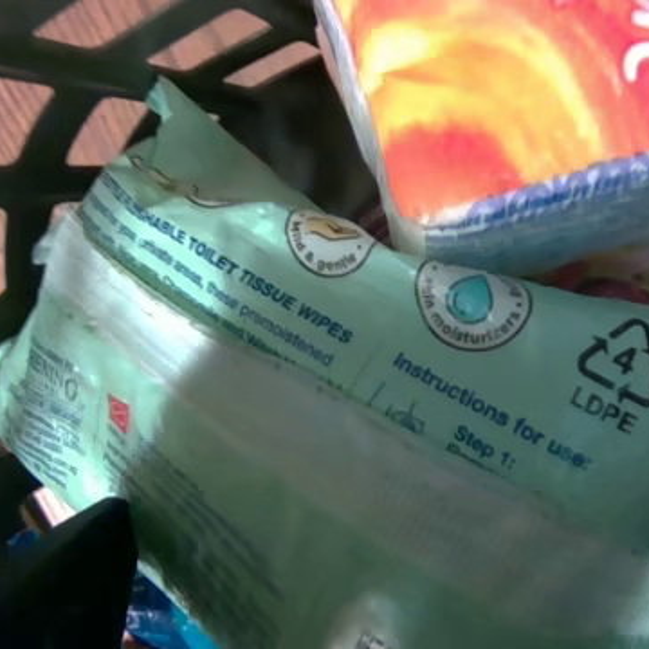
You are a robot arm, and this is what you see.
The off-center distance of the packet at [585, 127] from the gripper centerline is 2.7 centimetres to the right.
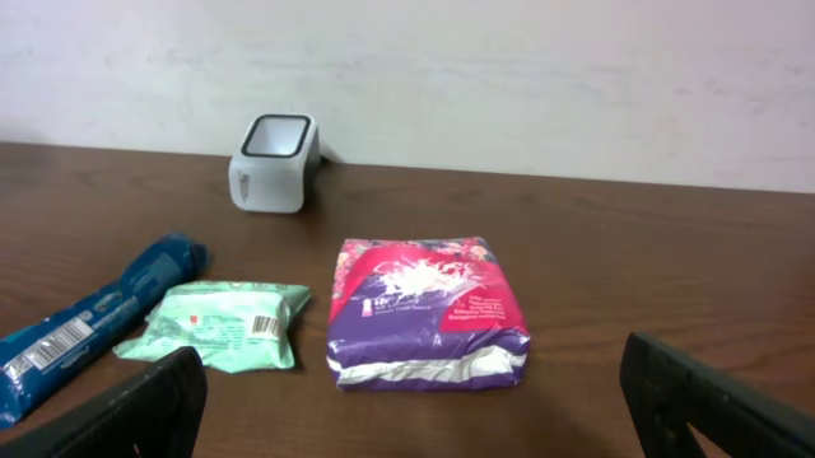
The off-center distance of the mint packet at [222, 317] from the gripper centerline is 13.4 centimetres to the left.
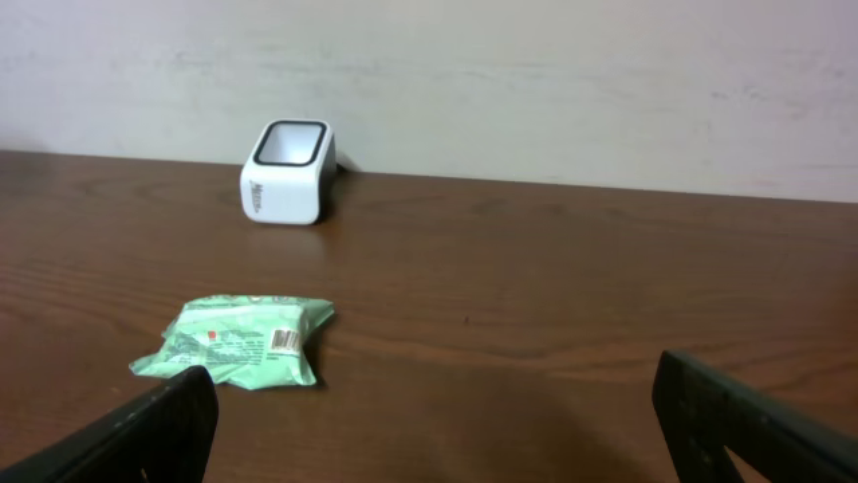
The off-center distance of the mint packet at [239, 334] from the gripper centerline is 13.0 centimetres to the left.
